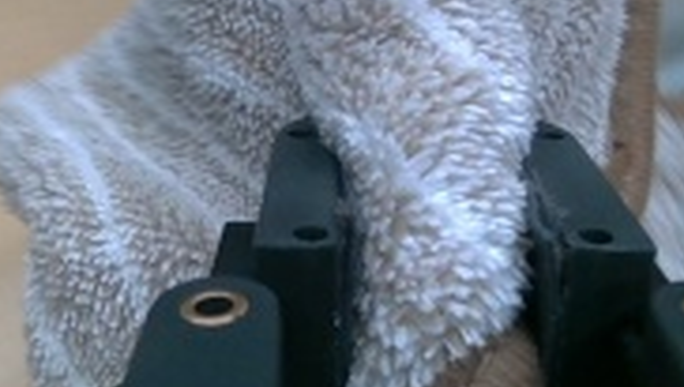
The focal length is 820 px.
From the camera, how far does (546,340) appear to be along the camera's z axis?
8.2cm

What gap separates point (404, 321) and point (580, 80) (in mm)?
53

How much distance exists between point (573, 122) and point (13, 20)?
20.7 centimetres

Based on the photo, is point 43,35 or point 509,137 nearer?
point 509,137

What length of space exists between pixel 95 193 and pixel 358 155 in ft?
0.194

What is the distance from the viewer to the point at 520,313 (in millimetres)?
86

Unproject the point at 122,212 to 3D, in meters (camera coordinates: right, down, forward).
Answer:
(-0.035, 0.003, 0.131)

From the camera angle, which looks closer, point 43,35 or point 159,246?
point 159,246

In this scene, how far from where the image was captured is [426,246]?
86 mm

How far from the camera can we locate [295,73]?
120 mm

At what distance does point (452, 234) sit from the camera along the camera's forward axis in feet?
0.283

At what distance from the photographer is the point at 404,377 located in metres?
0.082

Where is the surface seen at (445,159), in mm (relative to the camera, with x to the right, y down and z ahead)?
(12, -4, 92)

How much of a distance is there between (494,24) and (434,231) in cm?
3.2

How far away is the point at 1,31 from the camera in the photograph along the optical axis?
0.259 metres

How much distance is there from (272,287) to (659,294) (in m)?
0.036

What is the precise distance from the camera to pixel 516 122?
0.316ft

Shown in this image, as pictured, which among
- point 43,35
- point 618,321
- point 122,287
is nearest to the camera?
point 618,321

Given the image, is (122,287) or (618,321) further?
(122,287)

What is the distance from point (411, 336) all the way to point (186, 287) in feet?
0.076

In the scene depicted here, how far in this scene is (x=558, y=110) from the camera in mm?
117

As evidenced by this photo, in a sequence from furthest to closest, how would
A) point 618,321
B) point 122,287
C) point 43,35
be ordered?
1. point 43,35
2. point 122,287
3. point 618,321

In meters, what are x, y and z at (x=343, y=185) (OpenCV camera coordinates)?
(0.000, -0.001, 0.095)
